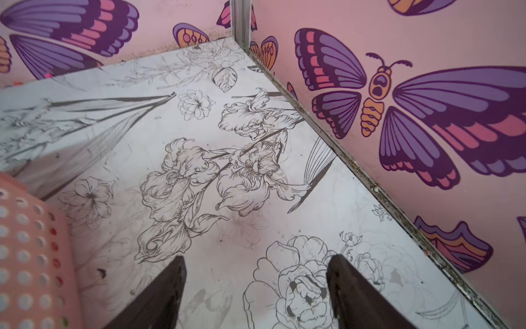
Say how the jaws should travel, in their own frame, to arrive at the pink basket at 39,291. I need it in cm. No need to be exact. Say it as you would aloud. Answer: fifteen centimetres to the left, four centimetres down, one centimetre forward
